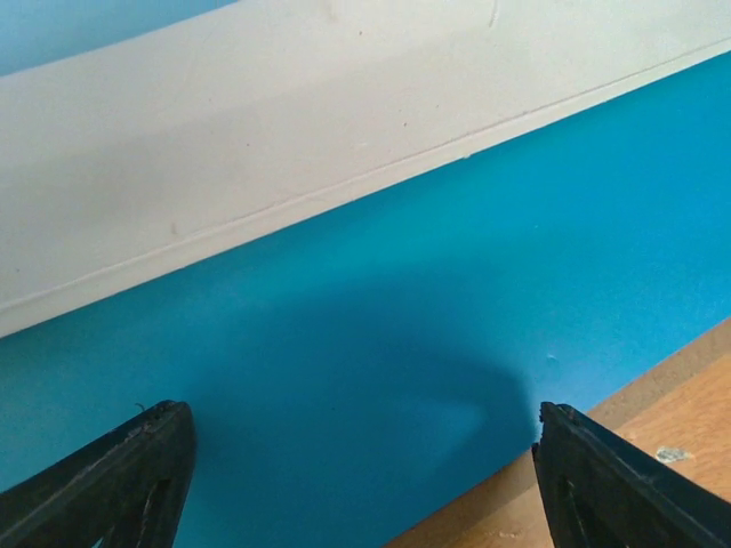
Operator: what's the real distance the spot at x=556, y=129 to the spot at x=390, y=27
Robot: Approx. 4.6 cm.
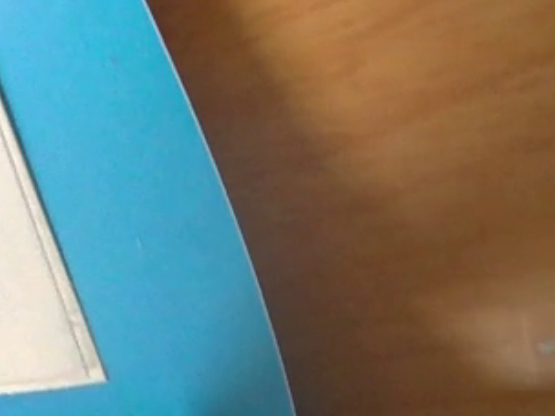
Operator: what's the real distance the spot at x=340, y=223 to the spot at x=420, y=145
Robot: Approx. 1.5 cm.
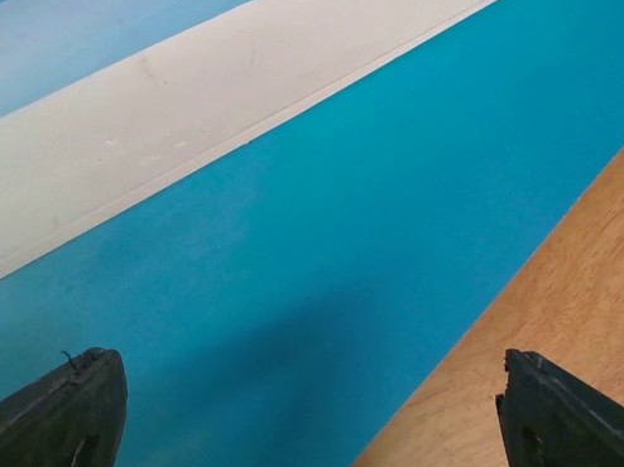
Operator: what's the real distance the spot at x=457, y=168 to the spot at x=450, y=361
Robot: Approx. 6.6 cm.
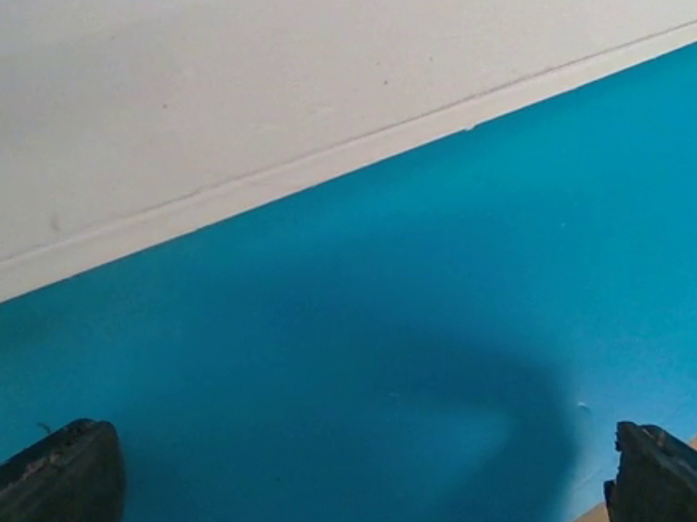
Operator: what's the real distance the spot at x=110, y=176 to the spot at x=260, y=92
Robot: Approx. 2.7 cm.
